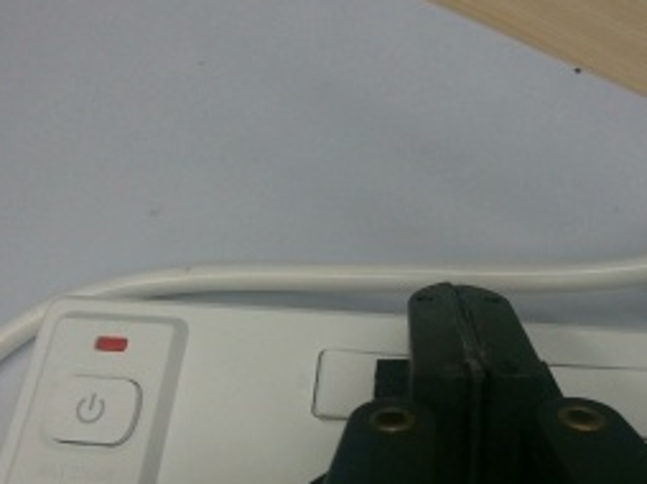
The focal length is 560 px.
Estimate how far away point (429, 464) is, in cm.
6.3
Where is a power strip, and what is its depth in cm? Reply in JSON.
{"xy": [189, 398], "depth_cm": 11.3}
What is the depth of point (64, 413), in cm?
11.0
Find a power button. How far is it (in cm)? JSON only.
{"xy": [95, 401], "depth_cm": 11.1}
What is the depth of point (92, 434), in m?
0.109
